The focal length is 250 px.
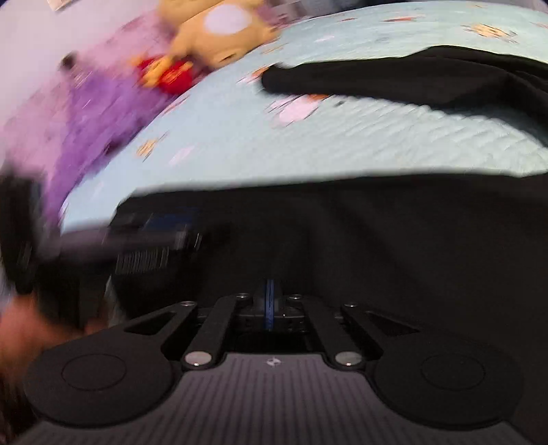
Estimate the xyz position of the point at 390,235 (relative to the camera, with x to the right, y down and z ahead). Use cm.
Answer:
(6.4, 0.6, 13.5)

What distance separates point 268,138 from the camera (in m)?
0.296

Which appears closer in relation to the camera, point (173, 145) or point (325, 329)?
point (325, 329)

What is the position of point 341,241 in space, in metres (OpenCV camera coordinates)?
(0.038, 0.010, 0.150)

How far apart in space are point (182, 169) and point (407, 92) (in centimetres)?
31.8

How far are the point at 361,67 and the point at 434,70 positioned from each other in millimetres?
116

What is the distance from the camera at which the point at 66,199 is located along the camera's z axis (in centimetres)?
66.6

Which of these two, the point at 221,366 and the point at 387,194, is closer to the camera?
the point at 221,366

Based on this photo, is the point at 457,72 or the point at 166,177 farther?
the point at 166,177

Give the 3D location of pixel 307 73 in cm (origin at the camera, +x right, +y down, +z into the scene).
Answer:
(5.0, -24.4, 36.3)

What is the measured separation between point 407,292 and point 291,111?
0.284 metres

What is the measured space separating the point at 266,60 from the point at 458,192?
2.353 ft

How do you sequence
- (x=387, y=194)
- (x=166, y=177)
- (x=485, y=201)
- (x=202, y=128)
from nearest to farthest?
(x=485, y=201)
(x=387, y=194)
(x=166, y=177)
(x=202, y=128)

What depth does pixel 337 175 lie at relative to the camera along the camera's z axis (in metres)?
0.195

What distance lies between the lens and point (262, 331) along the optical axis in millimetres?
87

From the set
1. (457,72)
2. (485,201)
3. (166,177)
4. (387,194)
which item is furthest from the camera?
(166,177)

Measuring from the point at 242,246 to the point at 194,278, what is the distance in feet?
0.148

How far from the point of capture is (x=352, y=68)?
1.026ft

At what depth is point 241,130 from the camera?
35.0 cm

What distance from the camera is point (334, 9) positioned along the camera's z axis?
168.0cm

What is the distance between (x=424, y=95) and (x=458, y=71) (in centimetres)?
5.8

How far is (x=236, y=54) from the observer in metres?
0.970

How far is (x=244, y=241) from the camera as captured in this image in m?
0.190
